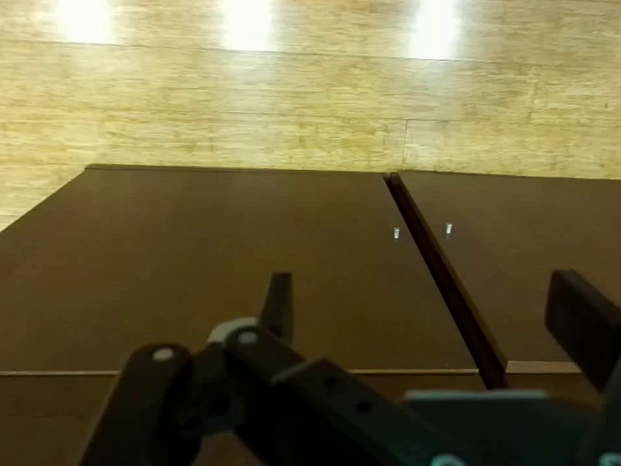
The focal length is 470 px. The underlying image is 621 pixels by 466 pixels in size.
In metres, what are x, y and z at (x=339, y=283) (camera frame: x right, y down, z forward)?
(0.043, 0.073, 0.676)

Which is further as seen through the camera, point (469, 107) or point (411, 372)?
point (469, 107)

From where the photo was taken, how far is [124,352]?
1.747 feet

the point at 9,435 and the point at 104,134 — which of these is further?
the point at 104,134

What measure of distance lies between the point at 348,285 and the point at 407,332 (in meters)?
0.121

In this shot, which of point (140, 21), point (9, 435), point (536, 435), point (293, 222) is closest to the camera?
point (536, 435)

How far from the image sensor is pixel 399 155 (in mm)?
1094

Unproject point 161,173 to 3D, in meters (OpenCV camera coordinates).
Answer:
(-0.326, -0.132, 1.058)

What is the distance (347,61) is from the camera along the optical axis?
1.002 meters

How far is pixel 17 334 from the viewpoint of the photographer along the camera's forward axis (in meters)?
0.557

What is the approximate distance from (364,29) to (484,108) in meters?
0.322

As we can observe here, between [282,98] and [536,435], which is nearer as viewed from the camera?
[536,435]

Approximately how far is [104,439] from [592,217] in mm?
1017

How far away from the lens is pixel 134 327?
22.56 inches

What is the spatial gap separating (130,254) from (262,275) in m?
0.209

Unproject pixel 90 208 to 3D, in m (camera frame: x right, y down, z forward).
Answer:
(-0.396, -0.044, 0.876)

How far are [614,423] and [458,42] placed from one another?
1.047 m

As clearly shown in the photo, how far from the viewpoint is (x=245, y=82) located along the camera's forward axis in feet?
3.325

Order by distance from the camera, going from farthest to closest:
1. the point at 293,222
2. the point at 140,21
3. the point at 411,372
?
the point at 140,21, the point at 293,222, the point at 411,372

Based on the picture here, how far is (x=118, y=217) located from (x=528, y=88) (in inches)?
35.09

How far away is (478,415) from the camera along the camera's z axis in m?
0.090

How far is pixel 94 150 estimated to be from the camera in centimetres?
106.3

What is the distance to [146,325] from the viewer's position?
1.890 feet
